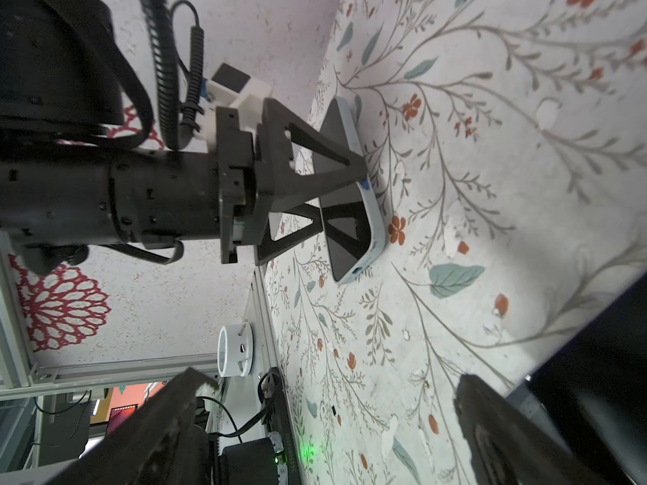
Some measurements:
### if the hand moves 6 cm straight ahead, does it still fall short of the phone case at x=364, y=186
Yes.

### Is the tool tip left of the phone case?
Yes.

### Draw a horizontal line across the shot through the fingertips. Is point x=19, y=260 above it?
Yes.

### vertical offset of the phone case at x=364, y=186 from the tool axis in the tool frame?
3.1 cm up.

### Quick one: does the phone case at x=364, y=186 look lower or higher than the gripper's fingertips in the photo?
Higher.

